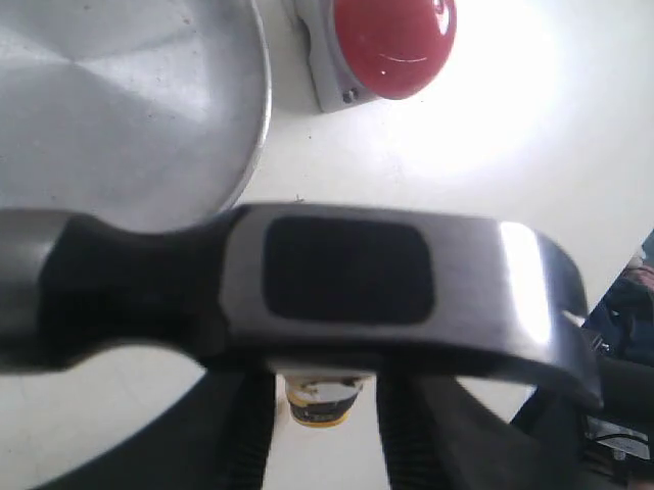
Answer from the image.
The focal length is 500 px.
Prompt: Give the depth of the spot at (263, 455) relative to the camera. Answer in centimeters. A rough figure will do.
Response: The depth is 10 centimeters.

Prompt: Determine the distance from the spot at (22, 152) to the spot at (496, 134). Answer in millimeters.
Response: About 382 millimeters.

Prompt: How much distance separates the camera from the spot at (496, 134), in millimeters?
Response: It's roughly 466 millimeters from the lens.

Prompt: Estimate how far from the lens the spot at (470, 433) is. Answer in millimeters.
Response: The depth is 72 millimeters.

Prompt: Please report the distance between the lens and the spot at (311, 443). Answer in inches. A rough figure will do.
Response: About 13 inches from the camera.

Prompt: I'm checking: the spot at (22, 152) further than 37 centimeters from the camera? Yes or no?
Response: No

